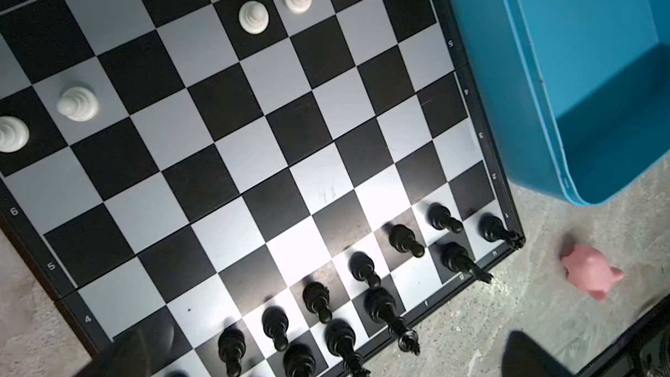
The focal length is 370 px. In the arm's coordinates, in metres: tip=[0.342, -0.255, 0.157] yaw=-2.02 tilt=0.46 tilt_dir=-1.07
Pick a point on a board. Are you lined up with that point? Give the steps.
Board: pixel (255, 154)
Where the gripper would land: (257, 205)
Error right in the image: about -0.001 m
Error up in the image: about 0.028 m
Image right, in the arm's axes = (cos(yaw), sin(yaw)) = (cos(-2.02), sin(-2.02)) = (-0.434, -0.901)
Image up, in the arm's axes = (-sin(yaw), cos(yaw)) = (0.901, -0.434)
Move = error right * image right + error up * image up = -0.001 * (-0.434, -0.901) + 0.028 * (0.901, -0.434) = (0.026, -0.011) m
Goal = tip + move = (0.342, -0.255) + (0.026, -0.011) = (0.368, -0.266) m
Distance to move = sqrt(0.026^2 + (-0.011)^2) = 0.028 m
Lined up (within 0.02 m)? 0.028 >= 0.02, so no
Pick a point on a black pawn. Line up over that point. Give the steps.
Black pawn: pixel (273, 320)
Where the gripper would land: (257, 205)
Error right in the image: about 0.008 m
Error up in the image: about -0.066 m
Image right, in the arm's axes = (cos(yaw), sin(yaw)) = (cos(-2.02), sin(-2.02)) = (-0.434, -0.901)
Image up, in the arm's axes = (-sin(yaw), cos(yaw)) = (0.901, -0.434)
Move = error right * image right + error up * image up = 0.008 * (-0.434, -0.901) + (-0.066) * (0.901, -0.434) = (-0.063, 0.021) m
Goal = tip + move = (0.342, -0.255) + (-0.063, 0.021) = (0.279, -0.234) m
Distance to move = sqrt((-0.063)^2 + 0.021^2) = 0.066 m
Lined up before the move (within 0.02 m)? 0.066 >= 0.02, so no
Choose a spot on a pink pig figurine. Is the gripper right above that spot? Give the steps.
Pink pig figurine: pixel (593, 276)
Where the gripper would land: (257, 205)
Error right in the image: about 0.270 m
Error up in the image: about -0.076 m
Image right, in the arm's axes = (cos(yaw), sin(yaw)) = (cos(-2.02), sin(-2.02)) = (-0.434, -0.901)
Image up, in the arm's axes = (-sin(yaw), cos(yaw)) = (0.901, -0.434)
Move = error right * image right + error up * image up = 0.270 * (-0.434, -0.901) + (-0.076) * (0.901, -0.434) = (-0.186, -0.210) m
Goal = tip + move = (0.342, -0.255) + (-0.186, -0.210) = (0.156, -0.465) m
Distance to move = sqrt((-0.186)^2 + (-0.210)^2) = 0.281 m
Lined up (within 0.02 m)? 0.281 >= 0.02, so no
